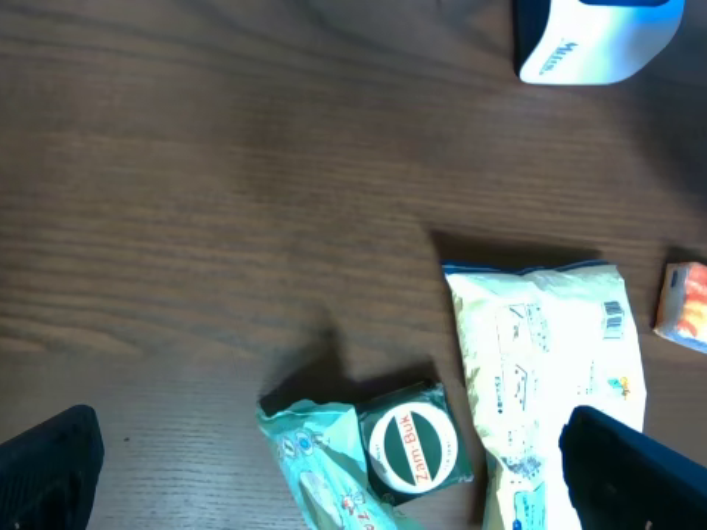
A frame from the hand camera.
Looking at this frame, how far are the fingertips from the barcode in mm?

That's about 267 millimeters.

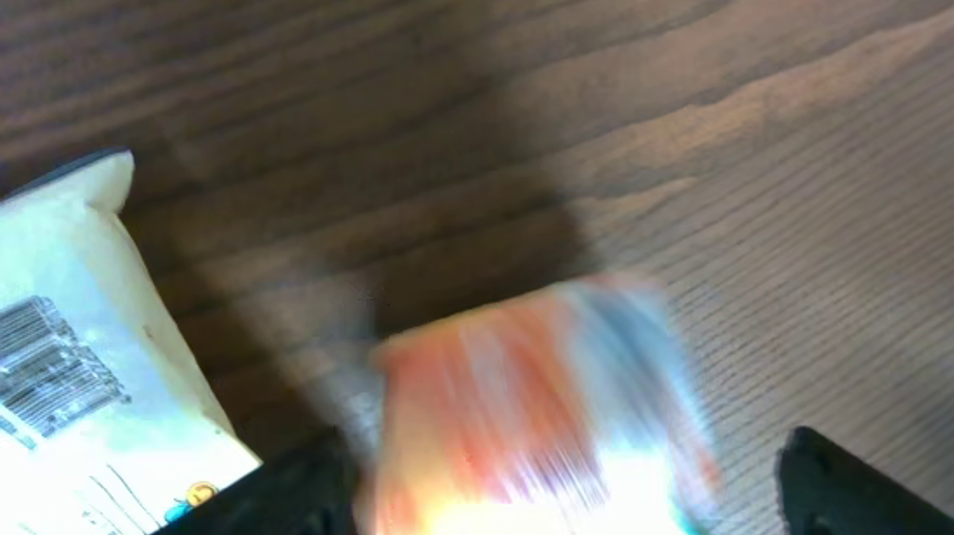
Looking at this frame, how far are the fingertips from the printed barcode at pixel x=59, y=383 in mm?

That's about 92 millimeters.

